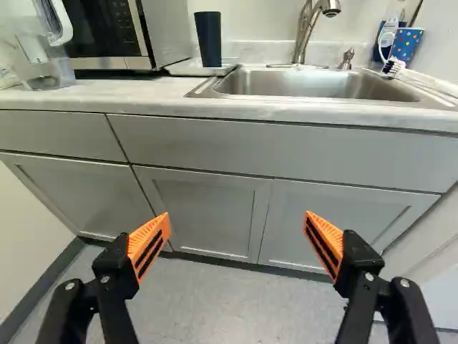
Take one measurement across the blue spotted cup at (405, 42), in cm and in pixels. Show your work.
True size ≈ 8.2 cm
Endpoints: (394, 37), (416, 48)
Size in pixels = √((416 - 394)² + (48 - 37)²) = 25 px
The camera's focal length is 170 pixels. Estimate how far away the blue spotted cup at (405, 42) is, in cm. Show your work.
Depth = focal length · true size / size in pixels = 170 · 8.2 / 25 = 55.8 cm
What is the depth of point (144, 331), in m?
0.714
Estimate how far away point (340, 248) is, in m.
0.122
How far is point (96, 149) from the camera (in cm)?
52.1
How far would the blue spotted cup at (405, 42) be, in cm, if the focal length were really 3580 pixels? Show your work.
Depth = focal length · true size / size in pixels = 3580 · 8.2 / 25 = 1174.2 cm
